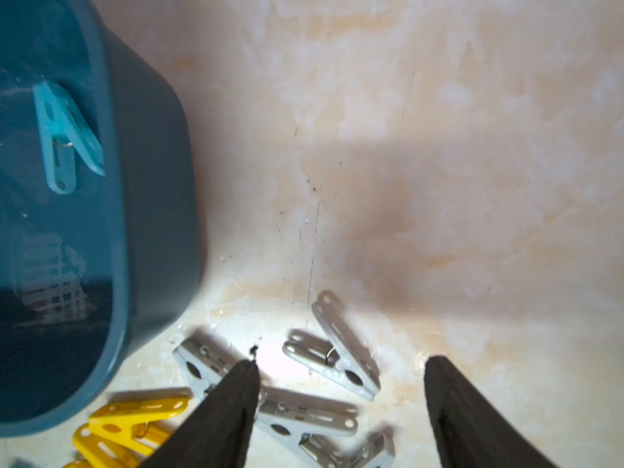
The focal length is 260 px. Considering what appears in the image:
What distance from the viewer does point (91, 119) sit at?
16.3 centimetres

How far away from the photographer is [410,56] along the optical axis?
141mm

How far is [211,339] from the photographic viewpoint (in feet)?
0.54

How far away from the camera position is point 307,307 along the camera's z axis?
0.15 meters

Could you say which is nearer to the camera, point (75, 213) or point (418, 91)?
point (418, 91)

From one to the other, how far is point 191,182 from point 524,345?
0.20 m

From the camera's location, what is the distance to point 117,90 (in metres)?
0.10

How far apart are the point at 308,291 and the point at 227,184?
7.5 centimetres

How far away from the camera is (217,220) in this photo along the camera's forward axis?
0.525 ft

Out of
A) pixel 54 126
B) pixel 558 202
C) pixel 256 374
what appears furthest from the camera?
pixel 54 126

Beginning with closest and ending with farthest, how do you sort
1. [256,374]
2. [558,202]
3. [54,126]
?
[256,374]
[558,202]
[54,126]

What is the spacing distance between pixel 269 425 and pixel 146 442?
0.08m

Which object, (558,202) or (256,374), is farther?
(558,202)

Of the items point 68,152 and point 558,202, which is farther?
point 68,152

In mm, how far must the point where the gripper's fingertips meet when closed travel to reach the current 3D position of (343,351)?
58

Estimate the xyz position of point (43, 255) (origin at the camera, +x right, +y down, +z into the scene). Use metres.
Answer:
(-0.161, 0.012, 0.174)

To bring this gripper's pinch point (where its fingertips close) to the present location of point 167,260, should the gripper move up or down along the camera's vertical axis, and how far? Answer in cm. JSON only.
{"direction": "up", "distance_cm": 3.9}

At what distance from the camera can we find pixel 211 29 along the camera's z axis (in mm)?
157

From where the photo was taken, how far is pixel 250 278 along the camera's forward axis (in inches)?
6.24

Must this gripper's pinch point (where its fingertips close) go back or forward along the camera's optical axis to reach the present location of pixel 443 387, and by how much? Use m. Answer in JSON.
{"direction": "back", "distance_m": 0.018}

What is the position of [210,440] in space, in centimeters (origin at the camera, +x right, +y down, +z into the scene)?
(-2.4, 4.6, 6.6)

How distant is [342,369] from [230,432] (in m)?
0.09

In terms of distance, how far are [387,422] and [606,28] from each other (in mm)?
236

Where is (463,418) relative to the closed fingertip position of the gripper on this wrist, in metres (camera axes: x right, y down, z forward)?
(0.030, -0.004, -0.030)

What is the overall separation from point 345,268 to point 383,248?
0.02m

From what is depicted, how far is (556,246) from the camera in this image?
0.13 metres

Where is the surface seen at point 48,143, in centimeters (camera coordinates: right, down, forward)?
(-14.6, -4.7, 16.1)
